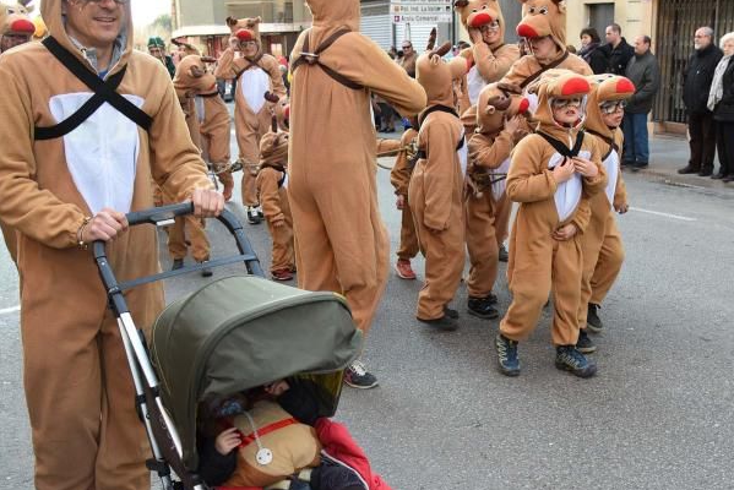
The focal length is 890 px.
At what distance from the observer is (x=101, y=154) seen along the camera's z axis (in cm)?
331

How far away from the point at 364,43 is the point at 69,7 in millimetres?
1898

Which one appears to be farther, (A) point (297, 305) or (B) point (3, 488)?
(B) point (3, 488)

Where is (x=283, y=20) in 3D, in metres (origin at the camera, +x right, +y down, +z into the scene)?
(-4.38, -11.96, 48.87)

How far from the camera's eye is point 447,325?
6134 millimetres

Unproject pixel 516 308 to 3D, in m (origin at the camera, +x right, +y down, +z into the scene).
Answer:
(0.86, 0.36, 5.04)

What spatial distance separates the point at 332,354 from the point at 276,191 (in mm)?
5124

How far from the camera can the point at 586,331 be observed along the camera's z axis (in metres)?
5.57

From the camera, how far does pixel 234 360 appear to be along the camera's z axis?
2.51 m

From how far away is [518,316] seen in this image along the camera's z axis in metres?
5.05

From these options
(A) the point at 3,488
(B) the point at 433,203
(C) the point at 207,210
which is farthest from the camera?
(B) the point at 433,203

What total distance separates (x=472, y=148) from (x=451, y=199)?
1.40 feet

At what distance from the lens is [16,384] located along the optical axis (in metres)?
5.52

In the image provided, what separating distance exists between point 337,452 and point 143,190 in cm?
130

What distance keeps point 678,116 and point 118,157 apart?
16.1 meters

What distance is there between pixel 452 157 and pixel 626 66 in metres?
9.00

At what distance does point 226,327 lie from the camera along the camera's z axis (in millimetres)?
2510

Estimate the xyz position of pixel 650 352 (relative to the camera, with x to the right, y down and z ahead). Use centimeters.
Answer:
(178, 67, 543)

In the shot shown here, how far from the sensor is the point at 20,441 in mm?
4645

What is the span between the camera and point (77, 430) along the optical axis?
131 inches

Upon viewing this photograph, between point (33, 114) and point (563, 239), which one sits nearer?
point (33, 114)

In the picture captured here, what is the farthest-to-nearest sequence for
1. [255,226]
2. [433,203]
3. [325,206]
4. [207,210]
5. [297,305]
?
[255,226] → [433,203] → [325,206] → [207,210] → [297,305]
